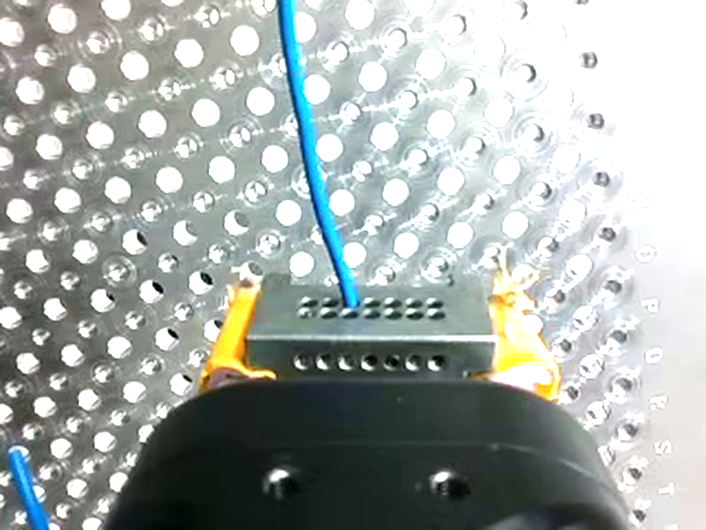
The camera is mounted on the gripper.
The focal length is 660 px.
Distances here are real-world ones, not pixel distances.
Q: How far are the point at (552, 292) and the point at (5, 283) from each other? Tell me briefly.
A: About 8.3 in.
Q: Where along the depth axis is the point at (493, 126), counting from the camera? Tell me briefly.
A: Somewhere near 9.0 in.
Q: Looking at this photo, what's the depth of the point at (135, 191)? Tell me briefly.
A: It's 9.7 in away.
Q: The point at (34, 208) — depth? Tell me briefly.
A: Close to 10.0 in.
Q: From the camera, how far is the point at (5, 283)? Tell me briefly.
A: It's roughly 10.4 in from the lens.
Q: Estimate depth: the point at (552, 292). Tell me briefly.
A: I'd say 9.6 in.
